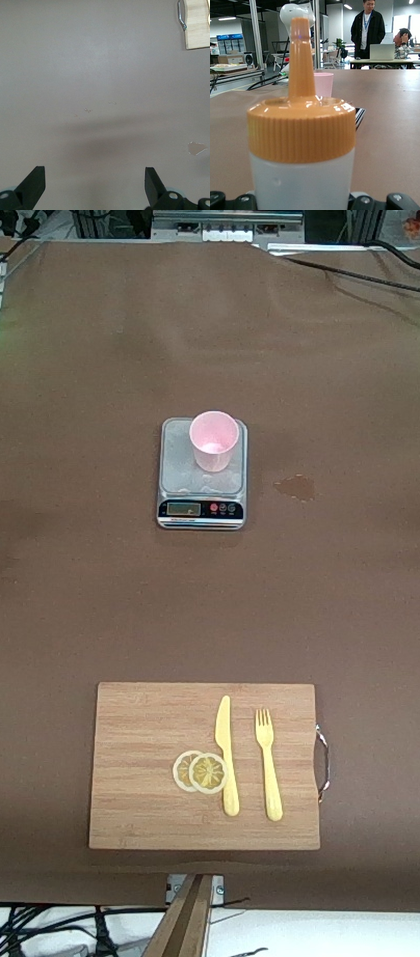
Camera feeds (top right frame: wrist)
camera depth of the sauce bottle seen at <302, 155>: 8.0 cm
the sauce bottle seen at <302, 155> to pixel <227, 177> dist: 28.1 cm
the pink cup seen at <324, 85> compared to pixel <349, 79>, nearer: the pink cup seen at <324, 85>
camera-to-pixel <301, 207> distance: 8.4 cm
